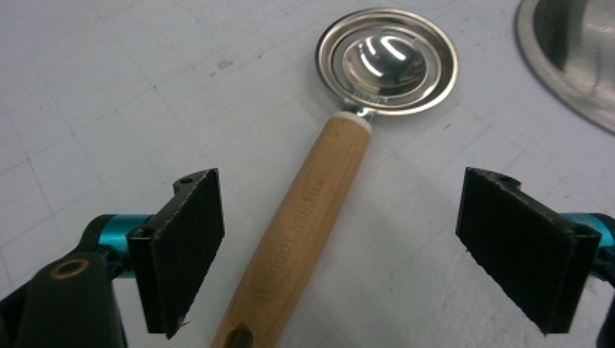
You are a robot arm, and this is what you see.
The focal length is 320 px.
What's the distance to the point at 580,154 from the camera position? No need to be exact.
About 15 centimeters.
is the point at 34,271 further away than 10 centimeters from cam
Yes.
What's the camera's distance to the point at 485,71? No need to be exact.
About 17 centimeters.
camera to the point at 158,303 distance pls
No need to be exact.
About 6 centimeters.
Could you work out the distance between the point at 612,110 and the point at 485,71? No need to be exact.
About 6 centimeters.
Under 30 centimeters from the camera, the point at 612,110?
Yes.
